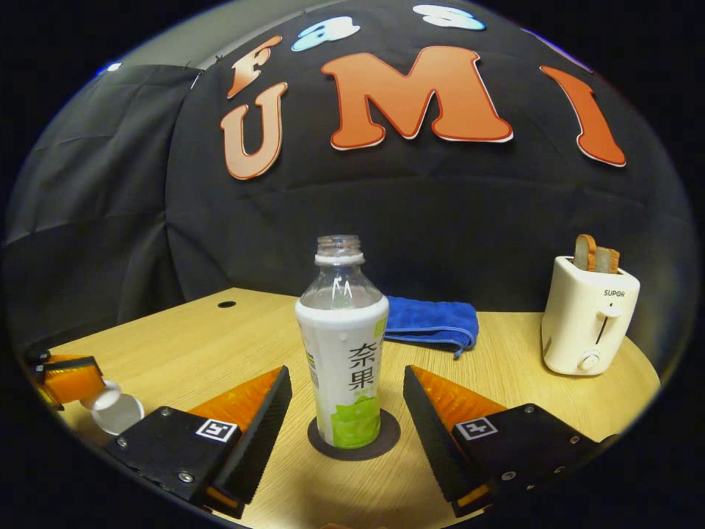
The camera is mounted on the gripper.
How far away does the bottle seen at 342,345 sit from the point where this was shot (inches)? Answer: 4.6 in.
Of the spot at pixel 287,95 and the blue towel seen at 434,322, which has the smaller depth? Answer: The blue towel seen at 434,322.
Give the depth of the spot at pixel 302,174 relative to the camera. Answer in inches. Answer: 18.7 in.
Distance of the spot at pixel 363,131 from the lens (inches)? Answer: 15.2 in.
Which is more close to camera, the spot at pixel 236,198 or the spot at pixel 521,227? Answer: The spot at pixel 521,227.
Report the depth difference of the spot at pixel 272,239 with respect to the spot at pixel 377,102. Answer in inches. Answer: 8.3 in.
